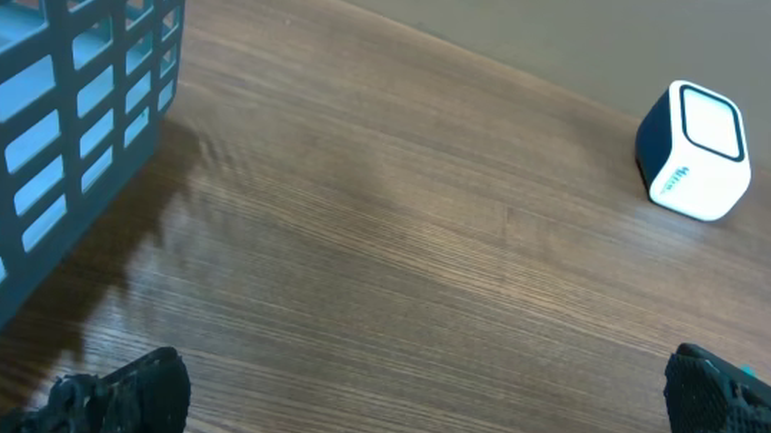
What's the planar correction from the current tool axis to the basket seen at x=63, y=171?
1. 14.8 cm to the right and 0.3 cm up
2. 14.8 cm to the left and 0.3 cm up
2
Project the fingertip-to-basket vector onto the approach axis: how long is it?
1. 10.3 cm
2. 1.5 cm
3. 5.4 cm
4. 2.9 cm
1
